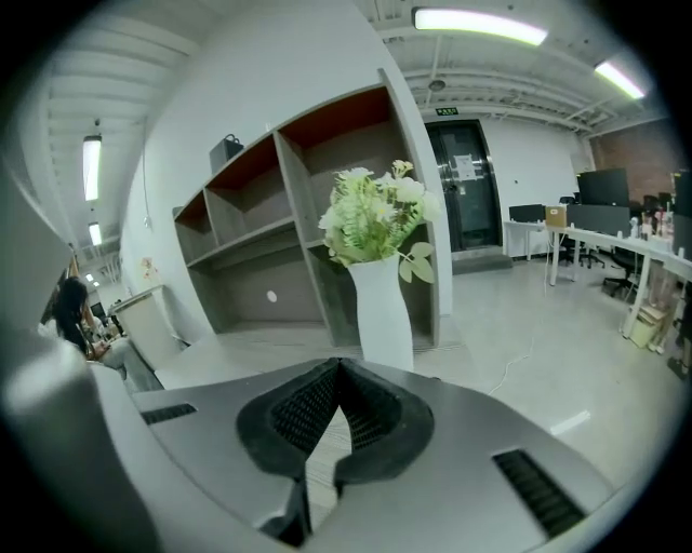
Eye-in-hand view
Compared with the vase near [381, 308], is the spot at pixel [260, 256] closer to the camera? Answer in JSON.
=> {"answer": false}
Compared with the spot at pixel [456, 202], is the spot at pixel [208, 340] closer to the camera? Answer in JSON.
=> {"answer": true}
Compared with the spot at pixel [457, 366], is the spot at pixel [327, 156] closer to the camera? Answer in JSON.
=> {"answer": false}
